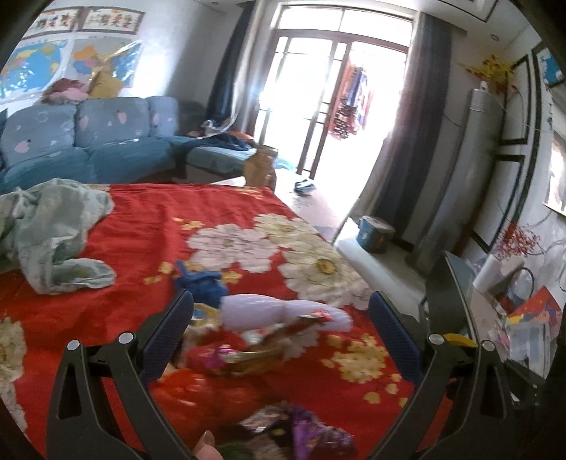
Q1. Work out how far point <189, 164> is from point <258, 193>. Give it in metres. A rough figure will do. Return JSON.
A1. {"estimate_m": 1.5}

Q2. Is point <258, 193> nearer to the camera than point <322, 53>, or the other way round? Return JSON.
A2. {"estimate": "point <258, 193>"}

Q3. Estimate depth: point <249, 98>. Give it in metres. A rough figure will do. Return JSON.
A3. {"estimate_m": 2.4}

Q4. What's the range from the camera to point <129, 197>? Give it in metres. A rough figure will do. Return JSON.
A4. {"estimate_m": 0.4}

Q5. Find the depth of point <240, 93>. Give it in metres. A rough figure will do. Return JSON.
A5. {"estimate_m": 2.3}

Q6. closer to camera: point <176, 97> or point <189, 164>? Return JSON.
A6. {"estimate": "point <189, 164>"}

